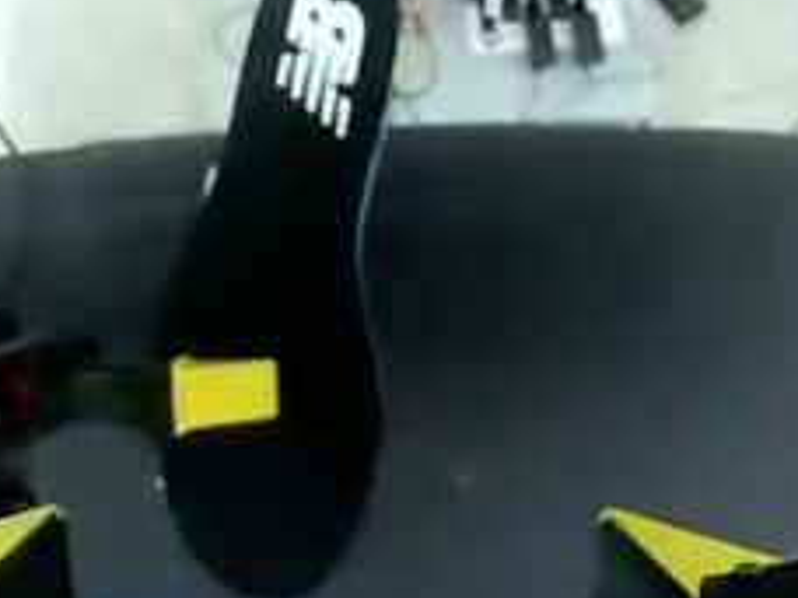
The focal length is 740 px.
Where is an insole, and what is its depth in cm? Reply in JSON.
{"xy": [285, 264], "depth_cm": 27.8}
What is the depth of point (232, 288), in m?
0.277
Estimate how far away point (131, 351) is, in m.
0.566
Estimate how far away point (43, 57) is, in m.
1.466
